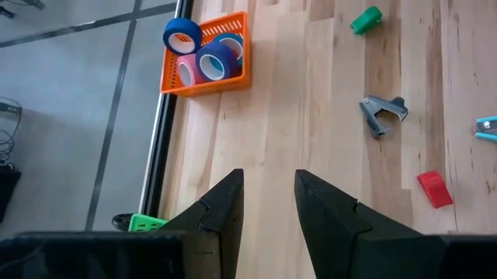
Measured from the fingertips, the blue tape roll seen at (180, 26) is 36.3 cm away.
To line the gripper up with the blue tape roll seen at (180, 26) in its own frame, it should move 12.0 cm left and 9.1 cm up.
